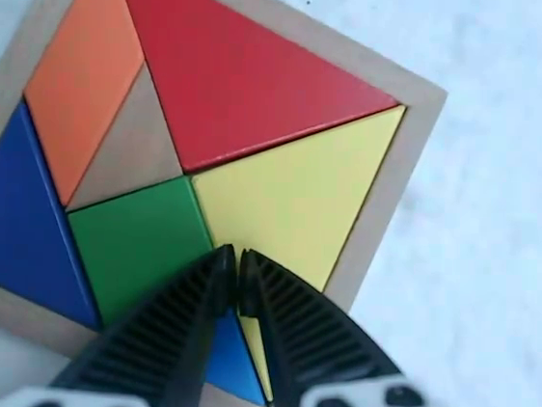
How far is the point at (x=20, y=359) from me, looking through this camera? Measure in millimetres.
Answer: Around 127 millimetres
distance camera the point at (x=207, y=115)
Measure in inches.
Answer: Around 5.0 inches
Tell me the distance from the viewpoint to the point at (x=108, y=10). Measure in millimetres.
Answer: Around 125 millimetres
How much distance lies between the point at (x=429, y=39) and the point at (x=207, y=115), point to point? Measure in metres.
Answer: Around 0.076 metres
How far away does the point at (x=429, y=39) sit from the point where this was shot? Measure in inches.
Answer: Around 5.6 inches
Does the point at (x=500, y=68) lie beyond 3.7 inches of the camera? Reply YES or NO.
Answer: YES
